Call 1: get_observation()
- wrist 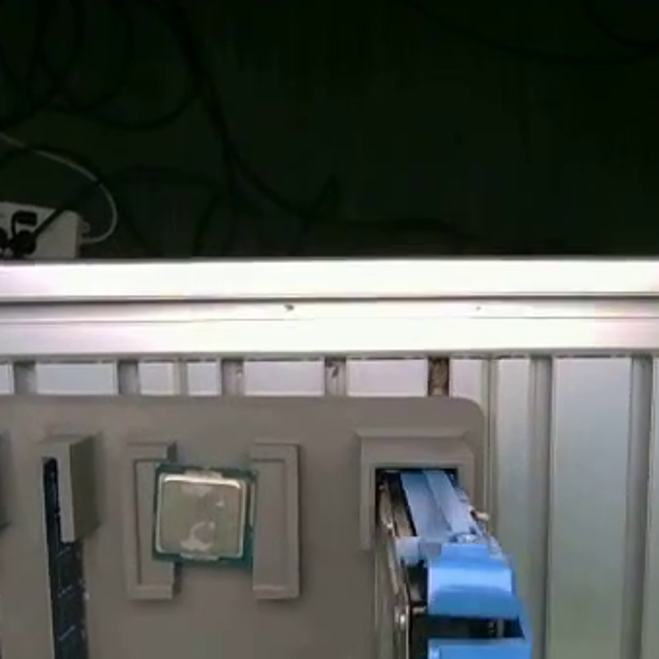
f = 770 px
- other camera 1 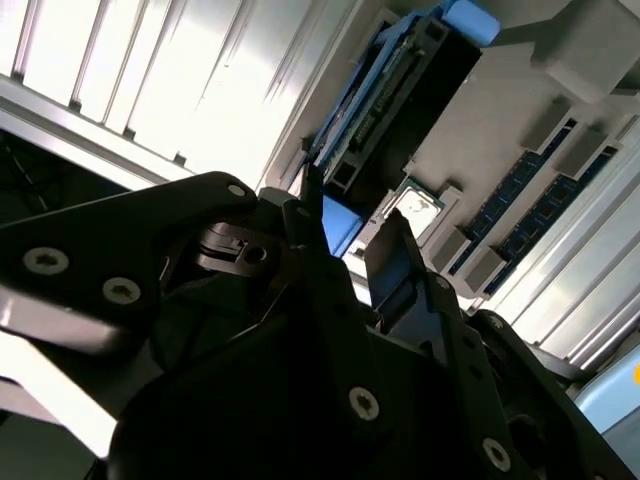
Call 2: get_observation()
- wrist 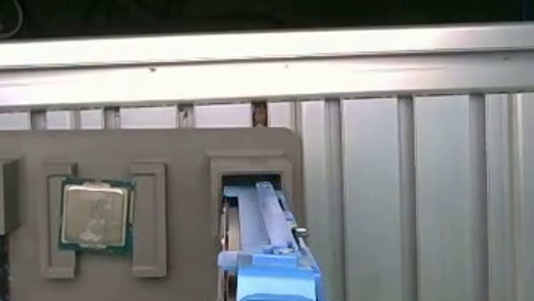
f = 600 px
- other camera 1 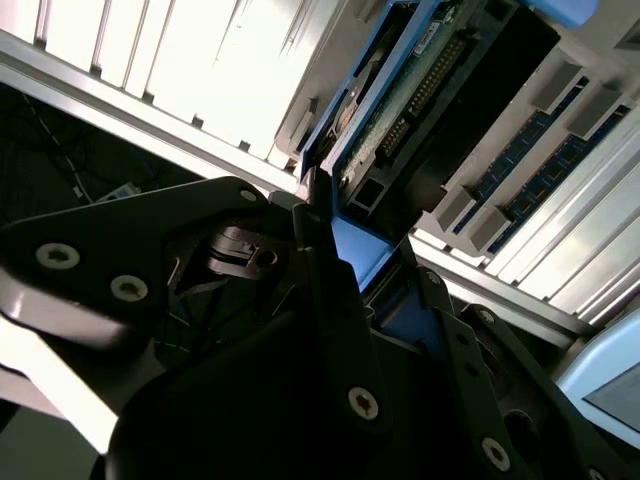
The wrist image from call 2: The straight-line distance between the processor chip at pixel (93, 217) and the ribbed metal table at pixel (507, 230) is 23 centimetres.
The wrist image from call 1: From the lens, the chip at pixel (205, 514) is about 28 centimetres away.
